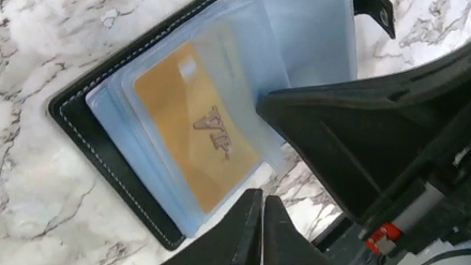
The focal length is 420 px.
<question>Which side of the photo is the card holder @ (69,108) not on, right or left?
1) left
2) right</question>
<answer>2</answer>
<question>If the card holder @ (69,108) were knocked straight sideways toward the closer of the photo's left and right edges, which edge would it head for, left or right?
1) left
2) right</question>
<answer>1</answer>
